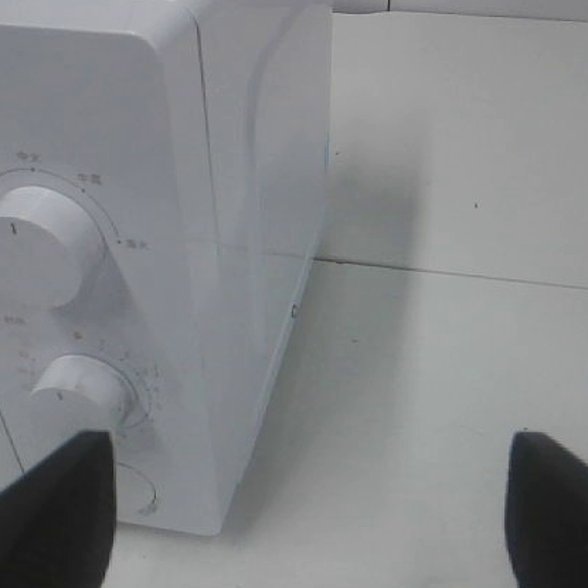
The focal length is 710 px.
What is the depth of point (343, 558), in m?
0.343
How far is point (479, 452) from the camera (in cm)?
39.7
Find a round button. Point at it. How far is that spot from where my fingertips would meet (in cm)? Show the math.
Where the fingertips would meet: pixel (314, 479), depth ≈ 12.0 cm
Round button: pixel (37, 244), depth ≈ 21.9 cm
Ahead = object depth - fingertip depth = 21.9 - 12.0 = 9.9 cm
Right of the fingertips ≈ -8.5 cm
Down from the fingertips ≈ -4.7 cm
Total distance = √(ahead² + right² + down²) = √(9.9² + (-8.5)² + (-4.7)²) = 13.9 cm
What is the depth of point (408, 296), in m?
0.505
